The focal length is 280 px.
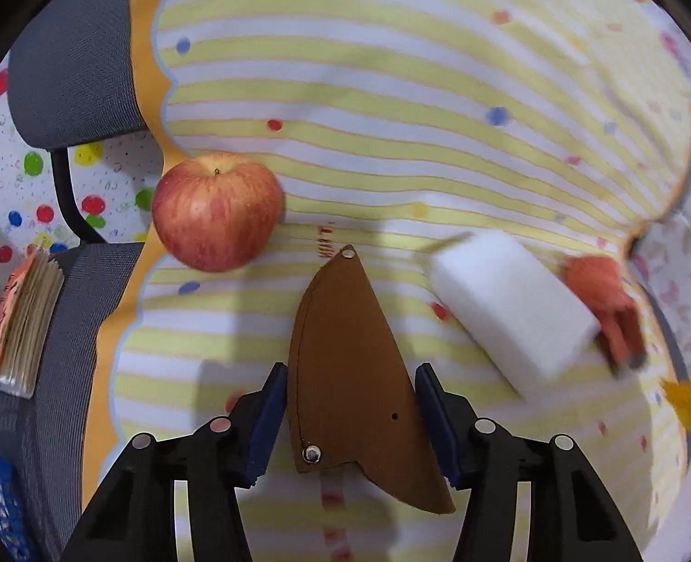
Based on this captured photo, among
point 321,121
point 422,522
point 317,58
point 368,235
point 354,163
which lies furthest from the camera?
point 368,235

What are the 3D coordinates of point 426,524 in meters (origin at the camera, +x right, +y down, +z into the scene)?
(0.035, 0.104, 0.085)

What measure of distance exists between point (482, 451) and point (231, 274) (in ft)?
0.519

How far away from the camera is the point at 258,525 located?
0.083 metres

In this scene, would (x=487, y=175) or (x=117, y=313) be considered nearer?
(x=117, y=313)

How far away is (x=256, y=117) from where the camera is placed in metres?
0.143

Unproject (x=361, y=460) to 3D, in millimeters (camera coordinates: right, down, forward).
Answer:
(6, 64, 87)

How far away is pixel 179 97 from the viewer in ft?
0.406

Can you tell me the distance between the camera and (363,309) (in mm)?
138

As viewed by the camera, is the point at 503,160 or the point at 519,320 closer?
the point at 519,320

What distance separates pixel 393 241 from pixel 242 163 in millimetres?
120

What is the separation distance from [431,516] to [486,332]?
0.101 m

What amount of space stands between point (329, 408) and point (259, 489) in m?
0.051

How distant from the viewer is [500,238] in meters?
0.174

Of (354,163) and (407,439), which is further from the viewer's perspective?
(354,163)

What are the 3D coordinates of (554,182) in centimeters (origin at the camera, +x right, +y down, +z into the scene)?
(18.1, -9.0, 18.8)

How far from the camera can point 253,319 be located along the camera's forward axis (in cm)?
14.6

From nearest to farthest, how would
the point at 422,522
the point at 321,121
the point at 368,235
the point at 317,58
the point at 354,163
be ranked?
the point at 422,522 < the point at 317,58 < the point at 321,121 < the point at 354,163 < the point at 368,235

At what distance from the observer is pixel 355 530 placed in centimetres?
8.5

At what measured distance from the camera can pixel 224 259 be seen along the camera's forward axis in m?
0.144

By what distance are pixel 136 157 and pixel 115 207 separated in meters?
0.097

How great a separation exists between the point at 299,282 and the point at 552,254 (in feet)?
0.814

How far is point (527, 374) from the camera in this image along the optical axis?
0.121 meters
